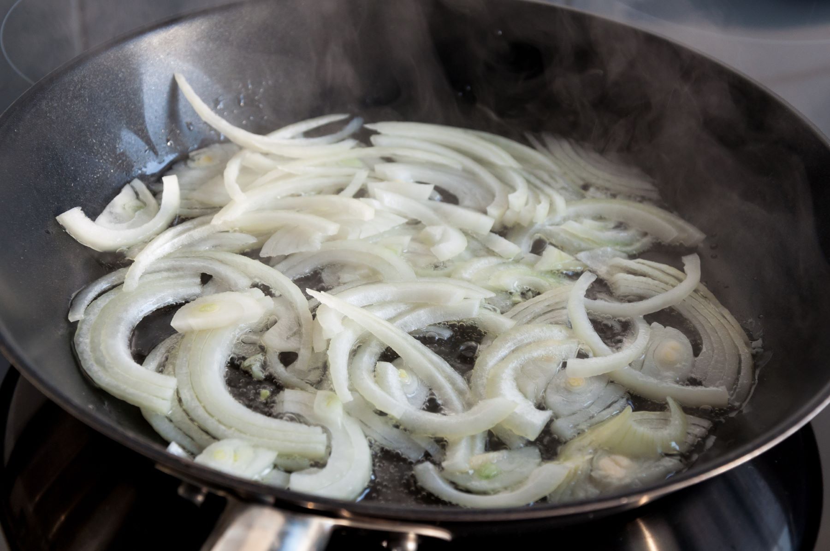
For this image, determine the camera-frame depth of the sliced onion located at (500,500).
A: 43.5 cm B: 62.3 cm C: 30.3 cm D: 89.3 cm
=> C: 30.3 cm
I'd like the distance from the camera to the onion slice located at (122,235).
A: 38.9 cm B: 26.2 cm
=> A: 38.9 cm
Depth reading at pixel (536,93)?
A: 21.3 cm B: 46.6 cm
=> B: 46.6 cm
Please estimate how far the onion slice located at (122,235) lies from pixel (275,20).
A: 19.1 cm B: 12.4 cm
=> B: 12.4 cm
